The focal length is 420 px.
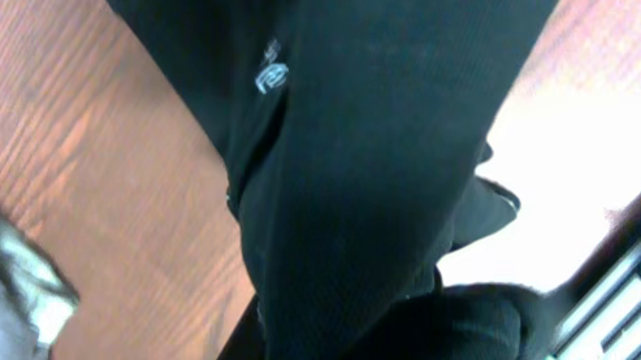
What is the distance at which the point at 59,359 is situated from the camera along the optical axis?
0.41m

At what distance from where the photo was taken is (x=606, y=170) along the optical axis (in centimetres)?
31.5

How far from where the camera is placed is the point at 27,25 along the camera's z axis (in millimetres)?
353

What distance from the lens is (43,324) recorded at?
0.37m

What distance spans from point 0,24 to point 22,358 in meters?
0.30

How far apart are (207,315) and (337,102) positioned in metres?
0.33

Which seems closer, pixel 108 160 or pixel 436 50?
pixel 436 50

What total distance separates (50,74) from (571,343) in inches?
18.69

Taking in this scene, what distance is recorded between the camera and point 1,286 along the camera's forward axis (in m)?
0.35

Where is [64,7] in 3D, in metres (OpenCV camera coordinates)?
(-0.225, -0.152, 0.346)

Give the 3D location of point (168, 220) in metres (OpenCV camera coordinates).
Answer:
(-0.135, 0.036, 0.366)

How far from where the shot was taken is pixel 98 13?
1.125 ft

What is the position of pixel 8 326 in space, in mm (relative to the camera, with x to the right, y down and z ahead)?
(-266, 125, 342)

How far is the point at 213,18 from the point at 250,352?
0.32 metres

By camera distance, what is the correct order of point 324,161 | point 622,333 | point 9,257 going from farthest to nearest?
point 9,257 → point 622,333 → point 324,161

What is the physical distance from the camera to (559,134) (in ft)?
1.03

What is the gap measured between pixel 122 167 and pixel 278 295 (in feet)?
1.07

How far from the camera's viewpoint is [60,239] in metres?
0.38

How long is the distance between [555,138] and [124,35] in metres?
0.35

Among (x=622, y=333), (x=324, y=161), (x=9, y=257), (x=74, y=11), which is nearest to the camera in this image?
(x=324, y=161)

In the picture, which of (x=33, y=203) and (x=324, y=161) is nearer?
(x=324, y=161)

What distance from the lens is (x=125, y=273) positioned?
38.0 cm

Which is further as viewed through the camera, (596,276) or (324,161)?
(596,276)
